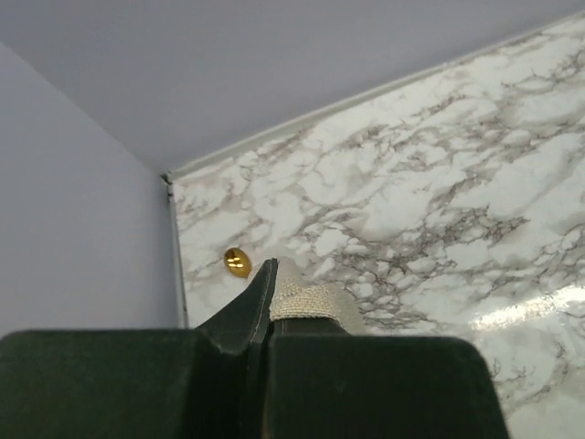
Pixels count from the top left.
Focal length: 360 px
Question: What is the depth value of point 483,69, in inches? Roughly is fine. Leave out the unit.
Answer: 25

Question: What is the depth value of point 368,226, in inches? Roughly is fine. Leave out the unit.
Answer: 23

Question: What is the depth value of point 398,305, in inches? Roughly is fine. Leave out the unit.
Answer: 20

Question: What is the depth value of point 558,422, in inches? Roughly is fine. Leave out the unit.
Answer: 16

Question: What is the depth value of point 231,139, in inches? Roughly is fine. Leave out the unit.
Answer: 29

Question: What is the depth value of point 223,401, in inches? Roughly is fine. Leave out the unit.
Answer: 2

